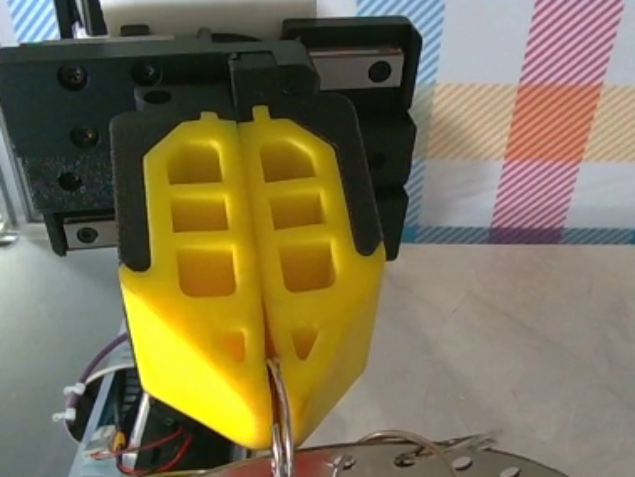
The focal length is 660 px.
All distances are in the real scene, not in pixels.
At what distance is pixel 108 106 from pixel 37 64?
17 mm

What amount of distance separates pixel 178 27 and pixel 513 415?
1.485 ft

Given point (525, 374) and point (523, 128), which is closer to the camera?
point (525, 374)

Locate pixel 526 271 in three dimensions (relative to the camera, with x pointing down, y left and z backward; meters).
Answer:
(0.036, -0.219, -0.700)

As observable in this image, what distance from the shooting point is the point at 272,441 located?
0.369ft

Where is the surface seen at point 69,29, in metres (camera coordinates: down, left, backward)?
(-0.161, 0.192, -0.510)

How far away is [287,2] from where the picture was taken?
0.164 m

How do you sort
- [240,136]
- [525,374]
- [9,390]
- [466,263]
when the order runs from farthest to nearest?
[466,263] → [525,374] → [9,390] → [240,136]

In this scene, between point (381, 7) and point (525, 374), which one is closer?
point (525, 374)

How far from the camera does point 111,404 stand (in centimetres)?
52.6

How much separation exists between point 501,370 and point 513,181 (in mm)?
277

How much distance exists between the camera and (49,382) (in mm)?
541

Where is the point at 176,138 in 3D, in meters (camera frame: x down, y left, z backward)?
(-0.020, 0.028, -0.131)

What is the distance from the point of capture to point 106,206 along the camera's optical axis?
0.566ft

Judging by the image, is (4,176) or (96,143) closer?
(96,143)

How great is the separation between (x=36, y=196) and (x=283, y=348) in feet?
0.293

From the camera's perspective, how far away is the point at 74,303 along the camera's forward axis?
63.3cm

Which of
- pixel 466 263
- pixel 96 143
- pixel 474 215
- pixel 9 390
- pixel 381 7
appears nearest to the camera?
pixel 96 143

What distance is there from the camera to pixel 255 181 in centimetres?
12.9

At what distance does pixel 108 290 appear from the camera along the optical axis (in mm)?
654

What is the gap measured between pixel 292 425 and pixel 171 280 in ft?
0.110

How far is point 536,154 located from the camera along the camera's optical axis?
754 millimetres

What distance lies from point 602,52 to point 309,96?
0.645 m
